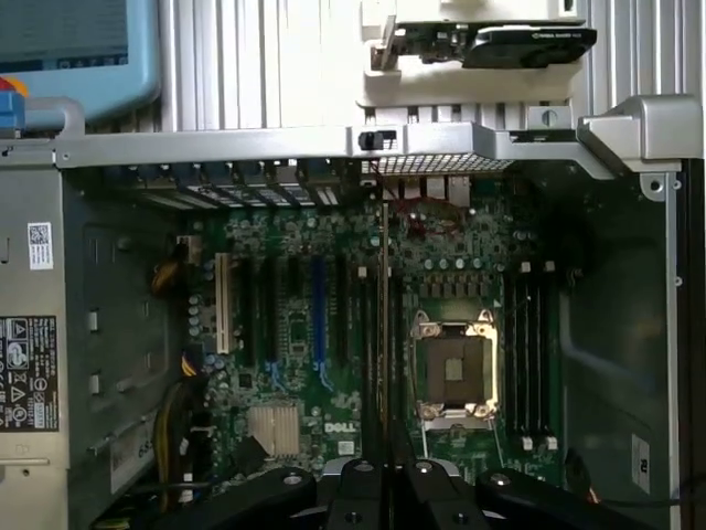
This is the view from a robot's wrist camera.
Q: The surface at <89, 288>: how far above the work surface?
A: approx. 14.3 cm
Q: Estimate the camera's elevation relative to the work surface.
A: approx. 39.7 cm
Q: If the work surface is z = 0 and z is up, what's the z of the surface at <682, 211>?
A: approx. 17.0 cm
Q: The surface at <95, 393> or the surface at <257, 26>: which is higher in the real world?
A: the surface at <95, 393>
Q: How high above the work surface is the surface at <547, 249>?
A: approx. 1.8 cm
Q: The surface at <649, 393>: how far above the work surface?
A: approx. 13.6 cm
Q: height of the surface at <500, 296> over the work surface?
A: approx. 1.8 cm
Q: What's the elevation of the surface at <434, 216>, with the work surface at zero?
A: approx. 1.7 cm
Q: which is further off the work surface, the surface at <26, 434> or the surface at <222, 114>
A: the surface at <26, 434>
